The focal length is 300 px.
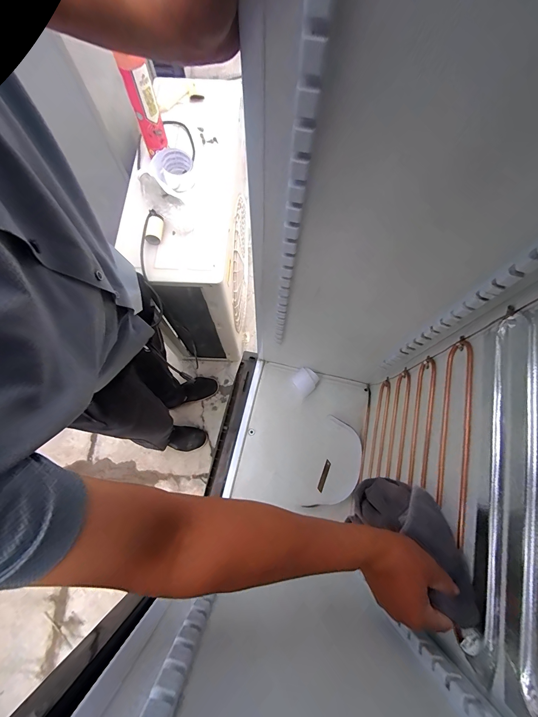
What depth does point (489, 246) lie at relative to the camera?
391mm

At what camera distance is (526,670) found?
0.30m

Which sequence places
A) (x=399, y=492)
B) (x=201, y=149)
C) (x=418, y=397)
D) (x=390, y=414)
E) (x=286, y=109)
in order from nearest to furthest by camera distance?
(x=286, y=109), (x=399, y=492), (x=418, y=397), (x=390, y=414), (x=201, y=149)

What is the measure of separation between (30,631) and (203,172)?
1.76 metres

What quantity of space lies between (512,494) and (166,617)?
441mm

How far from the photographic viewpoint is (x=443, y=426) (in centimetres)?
55.9

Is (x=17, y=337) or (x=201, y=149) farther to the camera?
(x=201, y=149)

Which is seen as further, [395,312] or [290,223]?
[395,312]

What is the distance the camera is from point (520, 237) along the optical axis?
1.170ft

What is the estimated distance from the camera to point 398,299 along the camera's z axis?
23.07 inches

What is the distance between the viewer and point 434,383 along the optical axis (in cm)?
62.4

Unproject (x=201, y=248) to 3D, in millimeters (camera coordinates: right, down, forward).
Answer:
(-185, -304, 829)

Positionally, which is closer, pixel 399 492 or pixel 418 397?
pixel 399 492

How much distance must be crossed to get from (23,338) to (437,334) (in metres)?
0.62

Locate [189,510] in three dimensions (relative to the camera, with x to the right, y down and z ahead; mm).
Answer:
(-81, 155, 307)

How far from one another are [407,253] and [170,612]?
60.9cm

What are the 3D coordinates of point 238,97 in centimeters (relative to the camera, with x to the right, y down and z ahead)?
(-10.3, -88.3, 102.0)

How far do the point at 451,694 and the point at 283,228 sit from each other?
0.58 meters

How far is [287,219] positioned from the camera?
0.39 metres

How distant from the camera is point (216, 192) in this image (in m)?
0.93

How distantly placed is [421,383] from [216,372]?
96.1cm

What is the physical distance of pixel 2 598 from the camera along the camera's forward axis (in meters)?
1.17

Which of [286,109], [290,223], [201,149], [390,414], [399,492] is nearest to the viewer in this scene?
[286,109]
